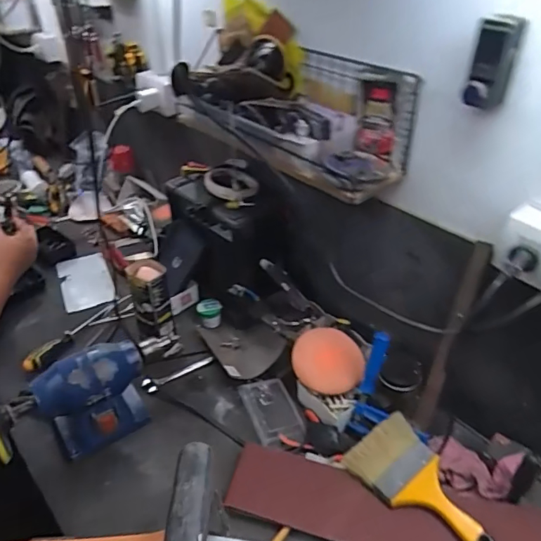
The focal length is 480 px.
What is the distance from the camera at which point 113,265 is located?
1.206 metres

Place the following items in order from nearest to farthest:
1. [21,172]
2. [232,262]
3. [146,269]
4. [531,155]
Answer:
[531,155] → [146,269] → [232,262] → [21,172]

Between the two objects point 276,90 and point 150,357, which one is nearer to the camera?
point 276,90

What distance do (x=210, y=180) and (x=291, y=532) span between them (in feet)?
1.962

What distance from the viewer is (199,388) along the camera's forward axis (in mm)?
896

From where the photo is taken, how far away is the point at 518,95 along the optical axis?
22.16 inches

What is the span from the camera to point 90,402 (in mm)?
741

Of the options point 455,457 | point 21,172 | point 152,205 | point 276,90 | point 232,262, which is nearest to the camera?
point 455,457

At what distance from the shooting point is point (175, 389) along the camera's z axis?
89.5cm

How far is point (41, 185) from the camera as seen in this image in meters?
1.489

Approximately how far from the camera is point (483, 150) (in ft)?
2.057

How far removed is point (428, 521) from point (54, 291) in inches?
36.33

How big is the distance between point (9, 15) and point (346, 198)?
61.31 inches

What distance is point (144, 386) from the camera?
0.894 metres

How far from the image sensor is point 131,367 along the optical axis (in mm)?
804

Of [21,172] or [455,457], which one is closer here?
[455,457]

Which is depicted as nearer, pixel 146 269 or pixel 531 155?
pixel 531 155

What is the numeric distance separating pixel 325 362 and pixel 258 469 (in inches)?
8.39

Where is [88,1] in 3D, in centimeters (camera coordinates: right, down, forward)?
(-44.4, -65.5, 116.7)

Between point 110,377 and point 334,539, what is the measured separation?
1.339ft

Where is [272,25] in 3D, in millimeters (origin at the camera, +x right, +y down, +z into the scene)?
(4, -407, 797)

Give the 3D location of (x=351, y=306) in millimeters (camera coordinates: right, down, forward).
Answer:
(167, 74, 984)

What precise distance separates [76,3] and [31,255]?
646 millimetres
